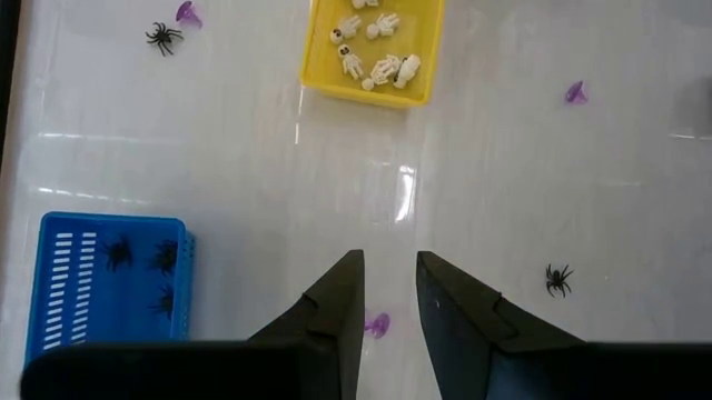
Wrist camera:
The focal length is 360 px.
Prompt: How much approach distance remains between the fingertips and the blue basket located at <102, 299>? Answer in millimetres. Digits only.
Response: 184

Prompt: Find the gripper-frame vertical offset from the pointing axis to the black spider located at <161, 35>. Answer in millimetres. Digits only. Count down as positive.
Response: -92

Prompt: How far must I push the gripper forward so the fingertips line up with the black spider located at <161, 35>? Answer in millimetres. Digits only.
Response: 290

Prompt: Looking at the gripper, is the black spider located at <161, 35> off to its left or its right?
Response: left

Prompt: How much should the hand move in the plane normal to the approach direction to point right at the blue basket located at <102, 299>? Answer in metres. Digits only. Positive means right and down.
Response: [-0.249, 0.142]

